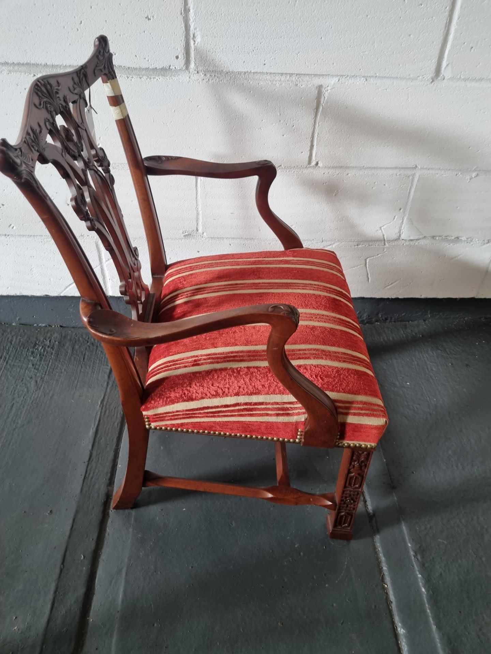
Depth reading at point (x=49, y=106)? The depth of point (x=49, y=106) is 1.23m.
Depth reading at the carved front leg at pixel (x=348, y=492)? The depth of the carved front leg at pixel (x=348, y=492) is 1.51m.
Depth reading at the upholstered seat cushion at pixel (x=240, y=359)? The depth of the upholstered seat cushion at pixel (x=240, y=359) is 1.37m.
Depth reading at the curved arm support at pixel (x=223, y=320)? The depth of the curved arm support at pixel (x=223, y=320) is 1.22m.
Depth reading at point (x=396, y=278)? The depth of point (x=396, y=278) is 2.16m.
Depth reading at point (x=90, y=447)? The depth of point (x=90, y=447) is 1.83m.
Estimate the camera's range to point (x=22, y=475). The z-distance from the camera to point (x=22, y=475) is 1.75m.
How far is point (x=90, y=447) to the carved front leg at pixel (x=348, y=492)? The distance separating point (x=90, y=447) and the carved front leg at pixel (x=348, y=492) is roughly 0.74m.
